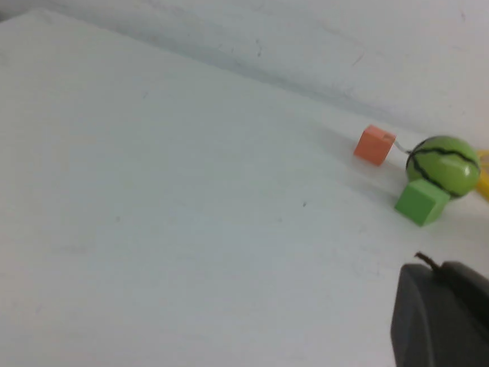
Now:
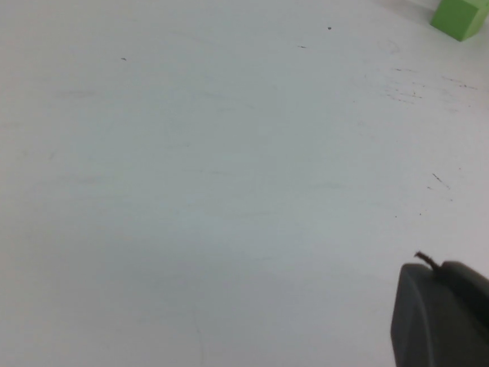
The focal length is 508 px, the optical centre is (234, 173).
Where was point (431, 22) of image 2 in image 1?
[395, 207]
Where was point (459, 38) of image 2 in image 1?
[420, 224]
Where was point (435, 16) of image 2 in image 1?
[399, 202]
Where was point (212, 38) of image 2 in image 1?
[200, 204]
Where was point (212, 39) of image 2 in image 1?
[200, 205]
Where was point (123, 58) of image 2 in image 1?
[118, 217]
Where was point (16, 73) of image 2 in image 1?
[18, 224]
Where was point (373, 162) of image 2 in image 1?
[338, 339]
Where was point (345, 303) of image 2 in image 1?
out of view
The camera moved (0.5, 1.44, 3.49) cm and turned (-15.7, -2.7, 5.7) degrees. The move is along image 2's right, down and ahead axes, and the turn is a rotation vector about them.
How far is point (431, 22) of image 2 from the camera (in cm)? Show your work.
Same point in image 1: (395, 207)
Lens distortion: small
Corrected for the turn = (395, 207) rotated by (15.7, 2.7, -5.7) degrees = (422, 47)
Parallax in y = 47 - 22 = 25 px
Pixels from centre = 47 - 173 = -126 px
Depth = (focal length · move down - pixels from centre · move ahead) / parallax = (508 · 1.44 - (-126) · 3.49) / 25 = (731.52 - (-439.74)) / 25 = 1171.26 / 25 = 46.9 cm
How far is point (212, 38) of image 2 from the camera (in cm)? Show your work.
Same point in image 1: (200, 204)
Lens distortion: small
Corrected for the turn = (200, 204) rotated by (15.7, 2.7, -5.7) degrees = (220, 66)
Parallax in y = 66 - 38 = 28 px
Pixels from centre = 66 - 173 = -107 px
Depth = (focal length · move down - pixels from centre · move ahead) / parallax = (508 · 1.44 - (-107) · 3.49) / 28 = (731.52 - (-373.43)) / 28 = 1104.95 / 28 = 39.5 cm
